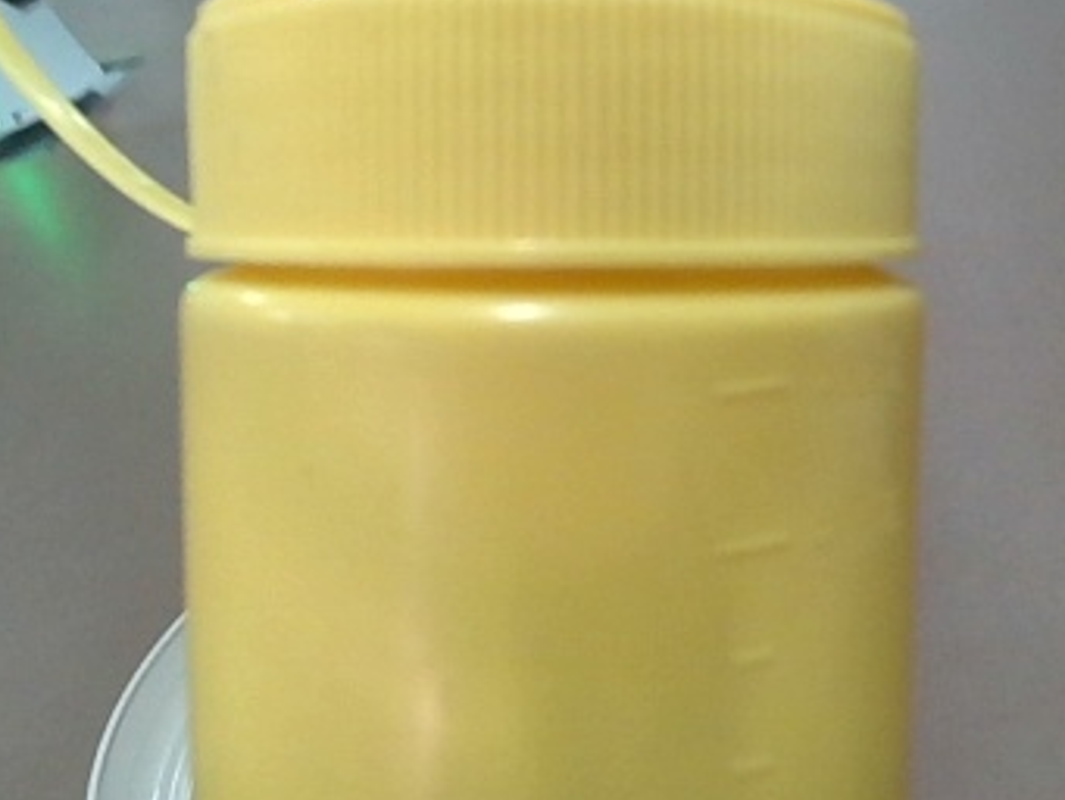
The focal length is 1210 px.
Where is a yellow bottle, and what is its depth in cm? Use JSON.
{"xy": [554, 354], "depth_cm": 7.6}
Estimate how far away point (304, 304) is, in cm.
7.9
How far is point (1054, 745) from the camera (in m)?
0.341
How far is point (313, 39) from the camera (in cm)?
7.9
